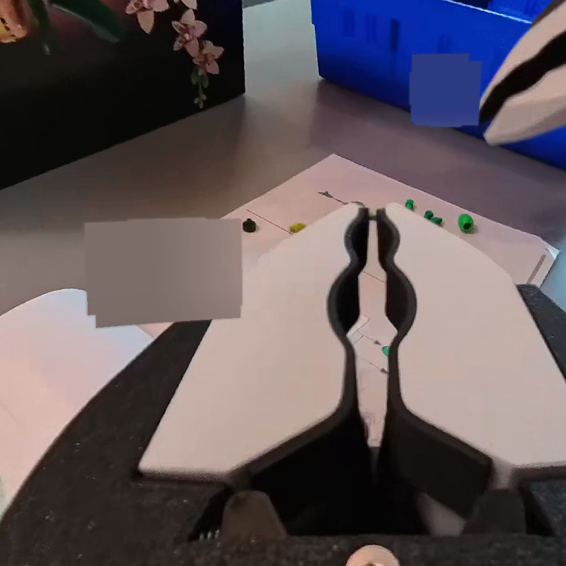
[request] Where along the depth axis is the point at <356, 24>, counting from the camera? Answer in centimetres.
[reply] Approx. 39.2 centimetres.
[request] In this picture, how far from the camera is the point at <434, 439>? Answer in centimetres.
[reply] Approx. 6.7 centimetres.
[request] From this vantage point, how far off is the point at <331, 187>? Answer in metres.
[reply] Approx. 0.324 metres.
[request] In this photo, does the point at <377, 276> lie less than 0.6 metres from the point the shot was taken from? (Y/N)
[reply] Y.
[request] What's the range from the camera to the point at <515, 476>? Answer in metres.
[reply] Approx. 0.061 metres.
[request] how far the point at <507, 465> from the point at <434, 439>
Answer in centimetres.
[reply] Approx. 1.0 centimetres.
